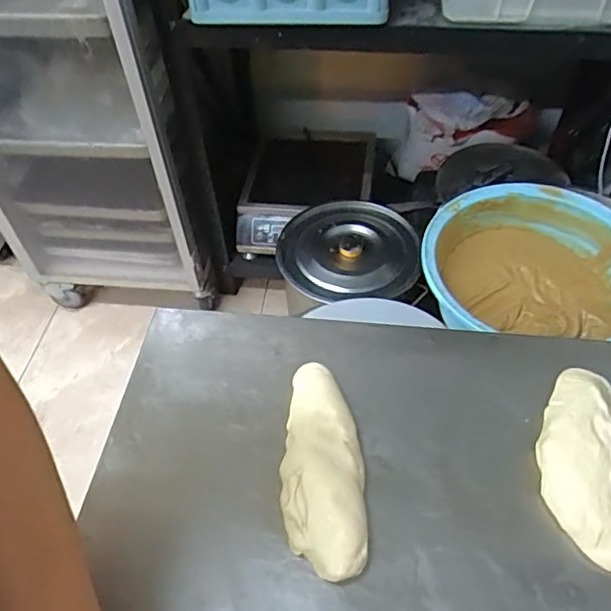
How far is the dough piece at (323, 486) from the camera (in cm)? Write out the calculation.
Edges: (315, 361), (330, 582)
True span ≈ 16.9 cm
Span in the image = sqrt((330 - 315)^2 + (582 - 361)^2) = 222 px
Focal length ≈ 560 px
Depth = focal length * true span / span in the image = 560 * 16.9 / 222 = 42.6 cm
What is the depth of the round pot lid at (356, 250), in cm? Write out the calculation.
Edges: (275, 258), (420, 258)
True span ≈ 32.5 cm
Span in the image = 420 - 275 = 145 px
Depth = focal length * true span / span in the image = 560 * 32.5 / 145 = 125.5 cm
